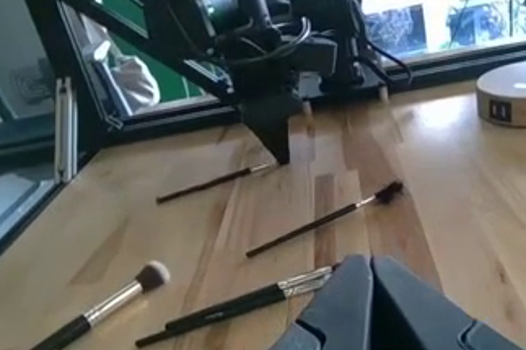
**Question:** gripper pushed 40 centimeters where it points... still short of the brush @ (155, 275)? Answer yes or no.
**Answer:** no

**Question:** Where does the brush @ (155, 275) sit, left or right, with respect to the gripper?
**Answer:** left

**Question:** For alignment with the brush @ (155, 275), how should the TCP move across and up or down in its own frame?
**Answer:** left by 14.3 centimeters / down by 15.5 centimeters

